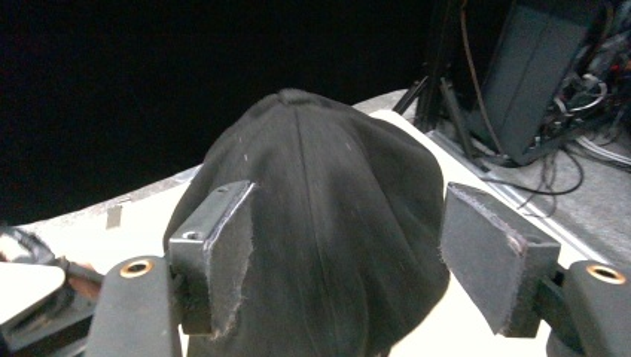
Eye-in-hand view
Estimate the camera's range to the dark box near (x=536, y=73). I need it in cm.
~112.2cm.

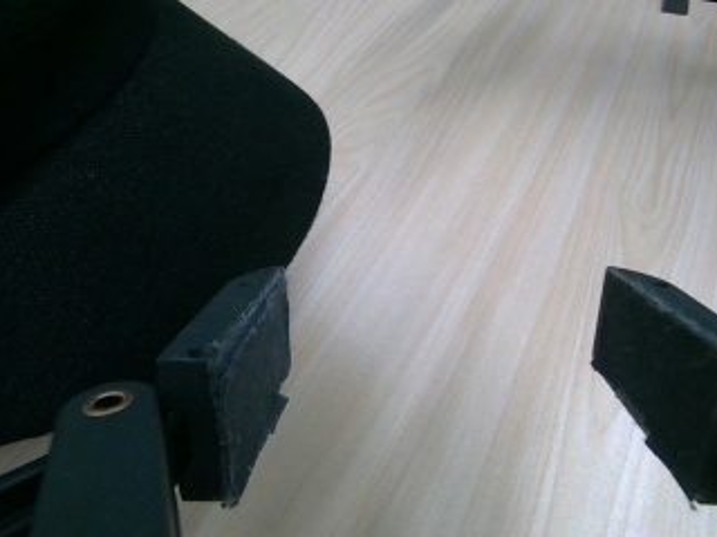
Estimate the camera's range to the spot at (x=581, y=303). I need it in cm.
~22.1cm.

